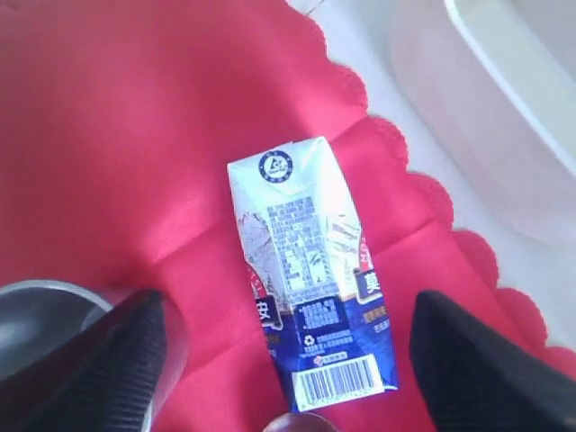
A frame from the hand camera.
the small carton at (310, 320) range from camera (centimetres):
16.8
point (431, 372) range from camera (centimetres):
10.6
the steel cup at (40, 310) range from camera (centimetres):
19.7
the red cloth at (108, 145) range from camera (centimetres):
22.6
